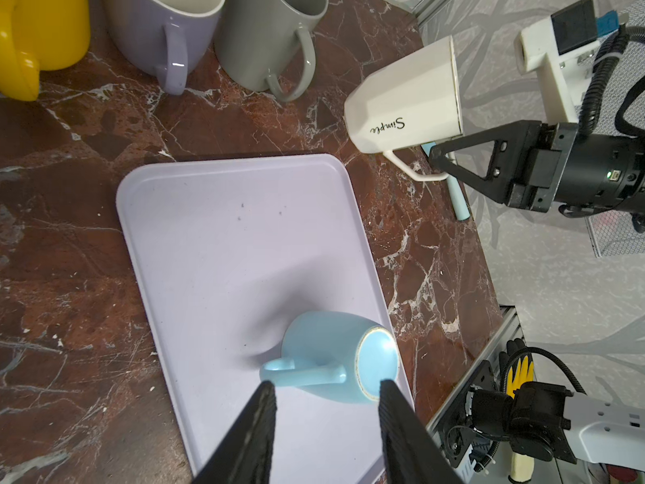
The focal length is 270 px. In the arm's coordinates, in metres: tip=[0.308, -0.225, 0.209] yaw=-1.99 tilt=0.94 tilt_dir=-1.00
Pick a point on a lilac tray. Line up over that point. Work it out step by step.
Lilac tray: pixel (247, 239)
Going straight down, the gripper lands at: (194, 353)
Error right in the picture ~ 0.039 m
Error up in the picture ~ 0.106 m
Picture right, in the arm's axes = (cos(yaw), sin(yaw)) = (cos(-1.99), sin(-1.99)) = (-0.407, -0.913)
Picture up, in the arm's axes = (-sin(yaw), cos(yaw)) = (0.913, -0.407)
Move = error right * picture right + error up * picture up = 0.039 * (-0.407, -0.913) + 0.106 * (0.913, -0.407) = (0.081, -0.079) m
New position = tip + move = (0.308, -0.225) + (0.081, -0.079) = (0.389, -0.304) m
Length of the move = sqrt(0.081**2 + (-0.079)**2) = 0.113 m
Lined up before moving (within 0.02 m)? 0.113 >= 0.02, so no
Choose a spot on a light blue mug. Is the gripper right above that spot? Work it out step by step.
Light blue mug: pixel (338, 350)
Going straight down, the gripper lands at: (194, 353)
Error right in the picture ~ 0.096 m
Error up in the picture ~ 0.002 m
Picture right, in the arm's axes = (cos(yaw), sin(yaw)) = (cos(-1.99), sin(-1.99)) = (-0.407, -0.913)
Picture up, in the arm's axes = (-sin(yaw), cos(yaw)) = (0.913, -0.407)
Move = error right * picture right + error up * picture up = 0.096 * (-0.407, -0.913) + 0.002 * (0.913, -0.407) = (-0.037, -0.088) m
New position = tip + move = (0.308, -0.225) + (-0.037, -0.088) = (0.271, -0.313) m
Length of the move = sqrt((-0.037)**2 + (-0.088)**2) = 0.095 m
Lined up (within 0.02 m)? 0.095 >= 0.02, so no
